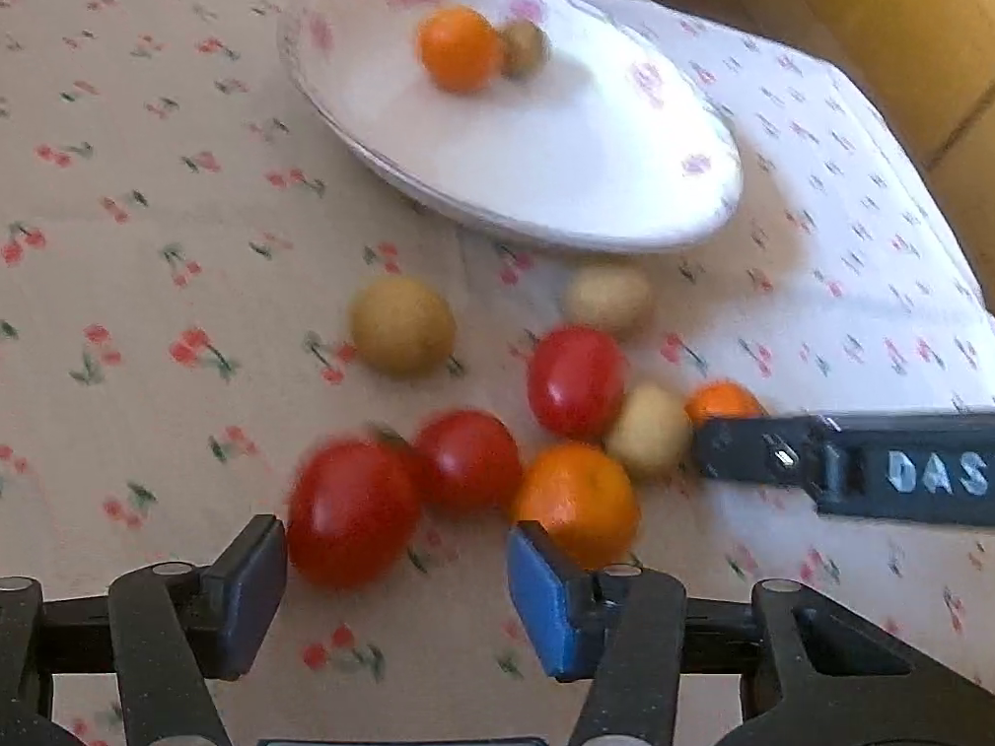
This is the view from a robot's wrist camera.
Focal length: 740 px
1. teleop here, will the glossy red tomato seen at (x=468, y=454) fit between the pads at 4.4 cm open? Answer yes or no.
Yes
